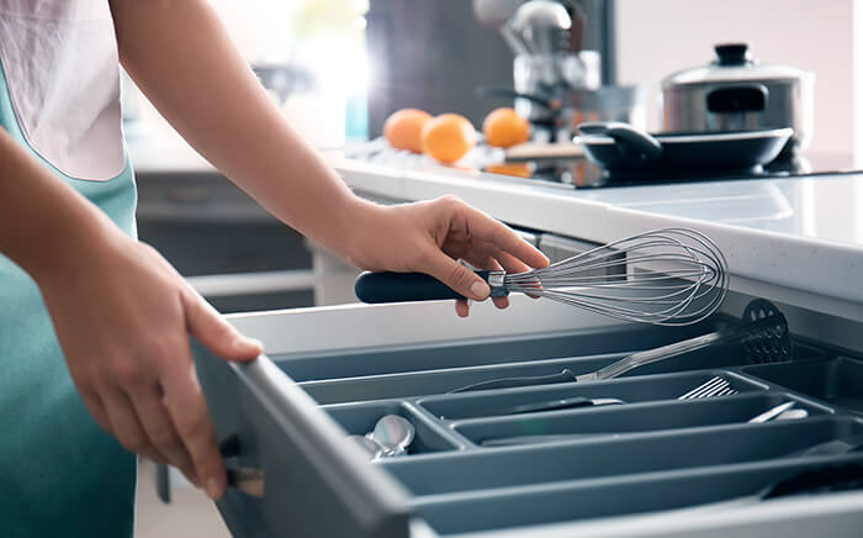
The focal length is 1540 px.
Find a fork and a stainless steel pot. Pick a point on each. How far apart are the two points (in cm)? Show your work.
Fork: pixel (710, 389), depth: about 125.9 cm
Stainless steel pot: pixel (740, 96), depth: about 202.0 cm
Difference across the image: about 36.9 cm
Depth difference = 202.0 - 125.9 = 76.1 cm
Total distance = sqrt(difference across the image^2 + depth difference^2) = sqrt(36.9^2 + 76.1^2) = 84.6 cm
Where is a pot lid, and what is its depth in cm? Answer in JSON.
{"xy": [734, 69], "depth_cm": 201.7}
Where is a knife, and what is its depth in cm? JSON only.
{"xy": [539, 406], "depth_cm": 119.6}
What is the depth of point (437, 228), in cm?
141.2
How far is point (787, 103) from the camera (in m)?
2.03
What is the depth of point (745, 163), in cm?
181.2
